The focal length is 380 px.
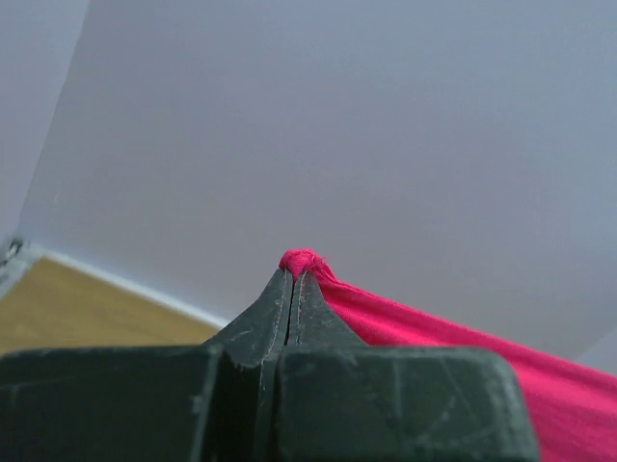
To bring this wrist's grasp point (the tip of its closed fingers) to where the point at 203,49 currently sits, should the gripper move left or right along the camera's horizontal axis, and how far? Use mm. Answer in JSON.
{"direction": "left", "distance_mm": 147}

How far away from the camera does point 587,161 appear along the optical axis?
25.78 inches

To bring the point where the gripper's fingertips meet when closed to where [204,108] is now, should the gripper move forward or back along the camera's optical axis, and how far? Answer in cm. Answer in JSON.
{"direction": "forward", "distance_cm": 42.5}

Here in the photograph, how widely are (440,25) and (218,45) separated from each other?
31.8 cm

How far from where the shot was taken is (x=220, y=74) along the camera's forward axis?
55.2 centimetres

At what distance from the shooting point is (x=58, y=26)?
1.483ft

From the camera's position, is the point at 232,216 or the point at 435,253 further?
the point at 435,253

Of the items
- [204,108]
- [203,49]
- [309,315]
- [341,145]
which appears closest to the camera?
[309,315]

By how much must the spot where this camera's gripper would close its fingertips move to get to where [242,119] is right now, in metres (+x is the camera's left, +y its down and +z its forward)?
(0.101, -0.198, 0.437)

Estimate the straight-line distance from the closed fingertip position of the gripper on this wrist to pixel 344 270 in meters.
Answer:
0.60

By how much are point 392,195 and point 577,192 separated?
34.6 cm

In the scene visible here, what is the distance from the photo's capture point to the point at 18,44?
39.6 centimetres

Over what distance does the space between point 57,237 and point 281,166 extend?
1.387 ft

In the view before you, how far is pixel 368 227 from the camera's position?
698 millimetres

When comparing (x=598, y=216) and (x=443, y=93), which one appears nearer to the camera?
(x=443, y=93)

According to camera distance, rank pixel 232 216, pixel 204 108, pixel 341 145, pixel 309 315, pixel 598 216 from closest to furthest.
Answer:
pixel 309 315
pixel 204 108
pixel 341 145
pixel 232 216
pixel 598 216

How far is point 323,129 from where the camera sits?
1.975ft

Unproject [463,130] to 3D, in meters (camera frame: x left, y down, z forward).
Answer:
(-0.249, -0.174, 0.615)

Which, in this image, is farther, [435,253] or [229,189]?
[435,253]

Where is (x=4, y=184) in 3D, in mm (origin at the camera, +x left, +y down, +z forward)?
(429, -73, 522)

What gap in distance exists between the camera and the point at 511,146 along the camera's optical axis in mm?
634

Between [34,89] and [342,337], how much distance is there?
569 millimetres

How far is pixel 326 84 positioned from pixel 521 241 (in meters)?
0.48

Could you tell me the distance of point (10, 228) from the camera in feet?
2.04

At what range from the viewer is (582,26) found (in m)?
0.55

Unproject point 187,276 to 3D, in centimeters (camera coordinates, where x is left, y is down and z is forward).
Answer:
(23.8, 7.8, 72.5)

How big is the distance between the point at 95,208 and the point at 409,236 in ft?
1.84
